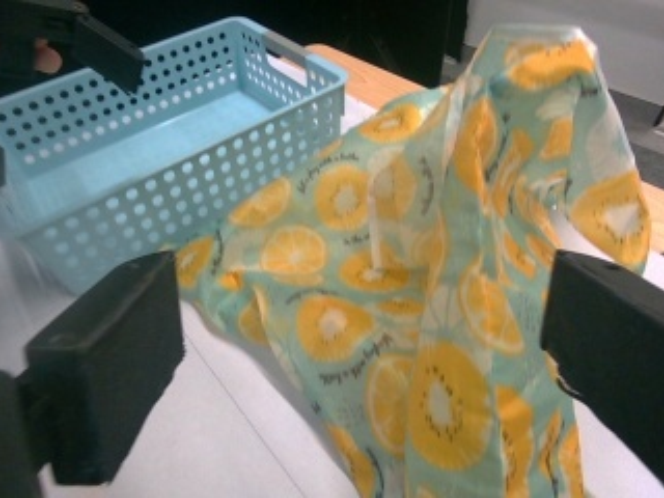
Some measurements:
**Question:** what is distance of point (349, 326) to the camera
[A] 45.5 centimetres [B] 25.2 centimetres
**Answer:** B

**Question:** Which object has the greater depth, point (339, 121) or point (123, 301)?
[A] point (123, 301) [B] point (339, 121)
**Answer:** B

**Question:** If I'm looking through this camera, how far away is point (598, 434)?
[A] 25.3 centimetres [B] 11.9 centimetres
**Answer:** A

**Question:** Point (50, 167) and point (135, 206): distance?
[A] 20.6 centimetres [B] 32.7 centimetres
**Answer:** A

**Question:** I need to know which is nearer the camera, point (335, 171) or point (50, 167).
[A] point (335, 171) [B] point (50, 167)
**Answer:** A

